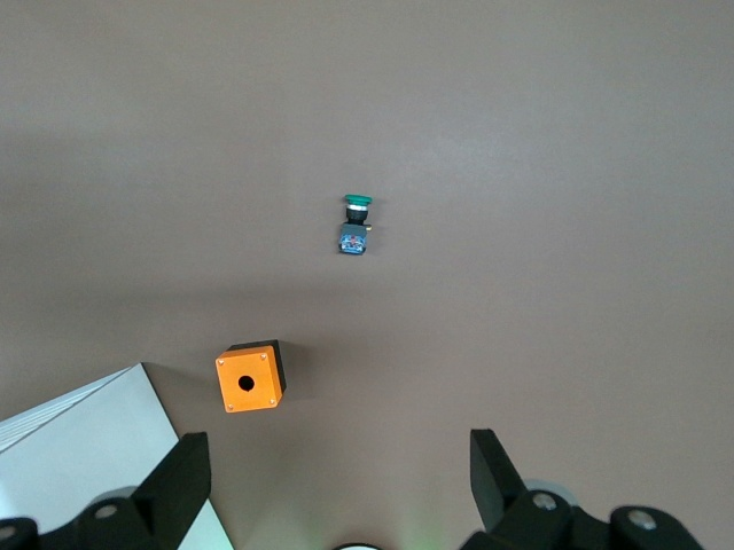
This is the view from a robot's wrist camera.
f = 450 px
I want to know how far the orange box is from the camera. Tell me briefly. -> 0.602 m from the camera.
At which pixel can you see a green button, and how far away, in m? -> (357, 221), 0.600 m
